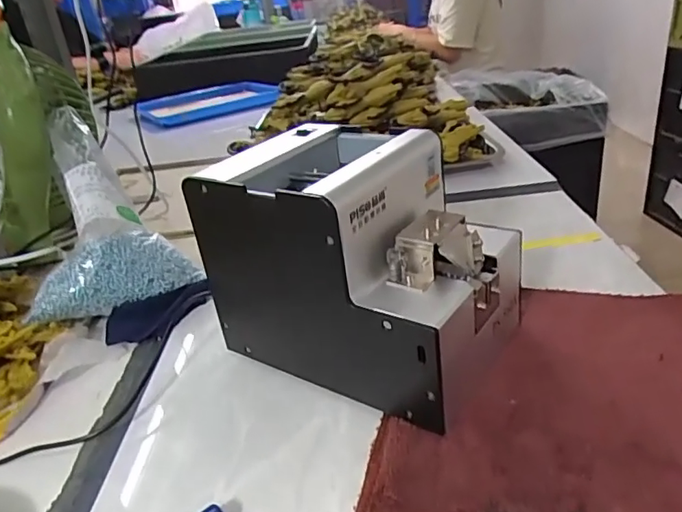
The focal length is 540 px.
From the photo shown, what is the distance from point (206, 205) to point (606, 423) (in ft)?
0.89

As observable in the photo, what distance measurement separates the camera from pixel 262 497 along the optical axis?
0.30 m

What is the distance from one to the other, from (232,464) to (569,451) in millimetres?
193

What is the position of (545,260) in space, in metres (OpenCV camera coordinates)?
(0.181, 0.004, 0.479)

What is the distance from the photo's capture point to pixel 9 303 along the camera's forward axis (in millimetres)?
466

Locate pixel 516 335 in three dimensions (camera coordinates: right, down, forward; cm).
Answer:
(12.1, 5.5, 37.2)

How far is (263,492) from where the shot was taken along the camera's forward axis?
12.03 inches

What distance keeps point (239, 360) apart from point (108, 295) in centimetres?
13.6

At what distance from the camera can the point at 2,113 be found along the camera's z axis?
0.53m

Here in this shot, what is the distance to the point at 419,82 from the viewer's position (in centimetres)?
108.0

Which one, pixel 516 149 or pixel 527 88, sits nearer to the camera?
pixel 516 149

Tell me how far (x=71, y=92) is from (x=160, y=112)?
646 mm

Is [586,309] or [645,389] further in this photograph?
[586,309]

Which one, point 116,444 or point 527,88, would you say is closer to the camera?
point 116,444

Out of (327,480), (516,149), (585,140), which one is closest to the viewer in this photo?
(327,480)

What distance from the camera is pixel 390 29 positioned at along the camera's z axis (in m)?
1.53

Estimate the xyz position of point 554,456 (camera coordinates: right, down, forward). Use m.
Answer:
(0.114, 0.107, 0.289)

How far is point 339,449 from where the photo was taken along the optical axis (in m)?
0.32

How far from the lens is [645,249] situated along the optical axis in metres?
1.95

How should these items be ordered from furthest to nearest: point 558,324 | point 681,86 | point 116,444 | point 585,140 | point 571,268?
point 681,86
point 585,140
point 571,268
point 558,324
point 116,444

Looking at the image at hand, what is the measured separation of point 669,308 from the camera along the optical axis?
1.233 ft

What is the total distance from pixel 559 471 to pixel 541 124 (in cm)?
115.0

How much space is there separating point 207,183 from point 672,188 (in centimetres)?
206.7
